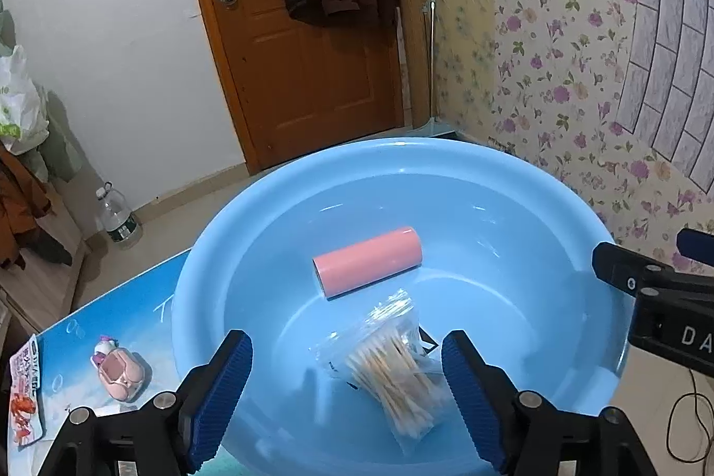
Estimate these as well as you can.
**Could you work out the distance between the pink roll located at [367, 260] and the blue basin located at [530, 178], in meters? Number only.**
0.140

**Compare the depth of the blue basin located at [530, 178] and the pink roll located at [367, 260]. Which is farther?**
pink roll

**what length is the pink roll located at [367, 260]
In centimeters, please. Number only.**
8.7

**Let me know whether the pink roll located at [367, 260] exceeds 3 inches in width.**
no

